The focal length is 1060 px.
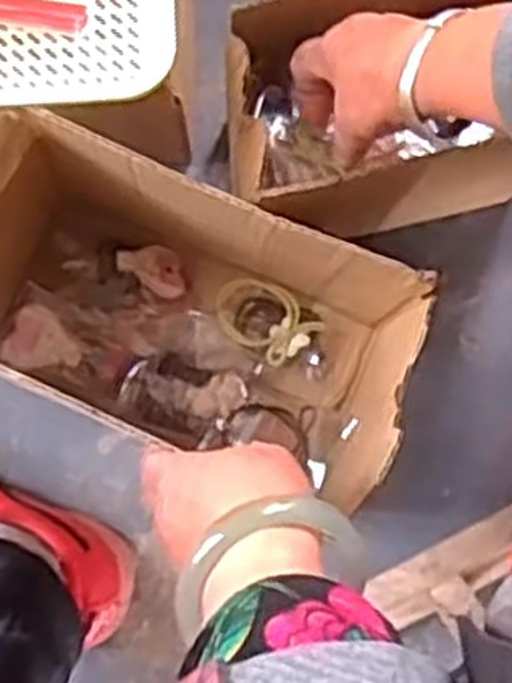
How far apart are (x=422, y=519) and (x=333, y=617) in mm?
365

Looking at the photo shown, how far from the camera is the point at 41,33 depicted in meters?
0.554

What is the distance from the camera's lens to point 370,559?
0.714 meters

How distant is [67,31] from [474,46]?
8.80 inches

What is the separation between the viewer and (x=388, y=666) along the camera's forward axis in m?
0.345

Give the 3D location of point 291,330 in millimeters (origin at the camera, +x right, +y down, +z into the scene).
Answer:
(23, -9, 703)

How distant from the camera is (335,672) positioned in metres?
0.340

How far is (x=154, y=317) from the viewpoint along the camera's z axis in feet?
2.326

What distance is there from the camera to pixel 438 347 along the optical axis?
2.418 feet

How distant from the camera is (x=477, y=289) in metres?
0.737

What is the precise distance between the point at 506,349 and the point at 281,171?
0.230 meters

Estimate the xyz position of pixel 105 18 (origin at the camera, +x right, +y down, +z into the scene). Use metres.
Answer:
(-0.082, -0.176, 0.557)

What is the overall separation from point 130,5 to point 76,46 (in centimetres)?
3.7

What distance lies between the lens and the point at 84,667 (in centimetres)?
70.7

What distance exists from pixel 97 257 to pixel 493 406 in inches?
11.31

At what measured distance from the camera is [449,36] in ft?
1.543

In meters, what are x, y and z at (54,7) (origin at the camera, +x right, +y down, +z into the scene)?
(-0.107, -0.176, 0.539)

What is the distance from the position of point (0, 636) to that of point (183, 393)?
215 mm
